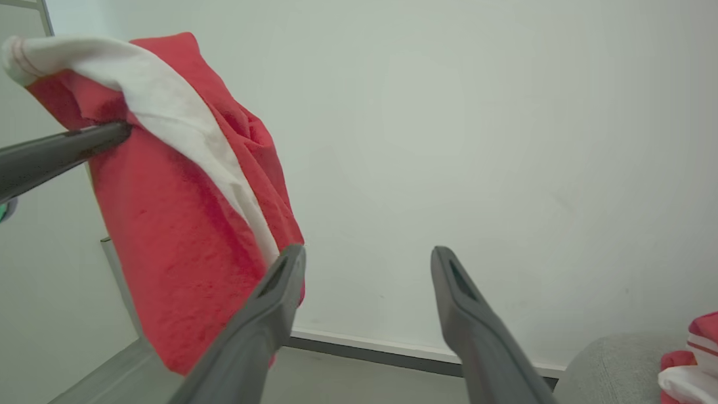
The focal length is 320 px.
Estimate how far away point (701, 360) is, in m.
0.27
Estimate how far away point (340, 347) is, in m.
0.85
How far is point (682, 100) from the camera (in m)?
0.45
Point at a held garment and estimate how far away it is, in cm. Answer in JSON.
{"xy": [176, 234], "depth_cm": 16.9}
